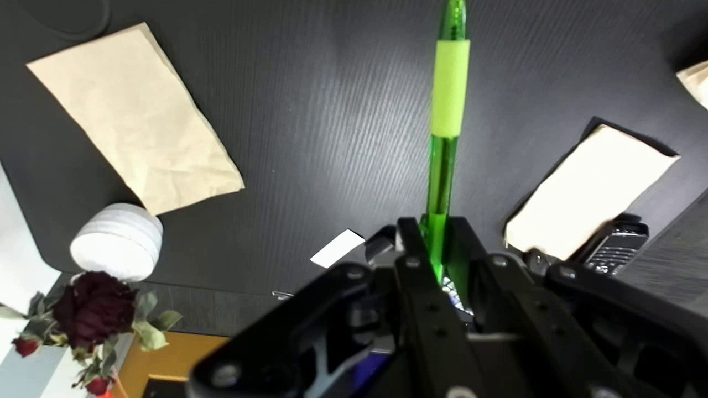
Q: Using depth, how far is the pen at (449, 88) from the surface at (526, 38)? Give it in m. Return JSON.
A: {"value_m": 0.217}
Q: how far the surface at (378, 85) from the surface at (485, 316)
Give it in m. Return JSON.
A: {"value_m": 0.254}
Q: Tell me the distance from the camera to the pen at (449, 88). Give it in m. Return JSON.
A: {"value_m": 0.139}
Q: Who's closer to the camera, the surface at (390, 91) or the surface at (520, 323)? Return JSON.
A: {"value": "surface at (520, 323)"}
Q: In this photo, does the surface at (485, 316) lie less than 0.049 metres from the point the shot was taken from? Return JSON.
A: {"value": false}
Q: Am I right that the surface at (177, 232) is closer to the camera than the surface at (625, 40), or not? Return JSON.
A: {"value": false}
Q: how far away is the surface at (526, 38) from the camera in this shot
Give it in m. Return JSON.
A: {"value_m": 0.313}
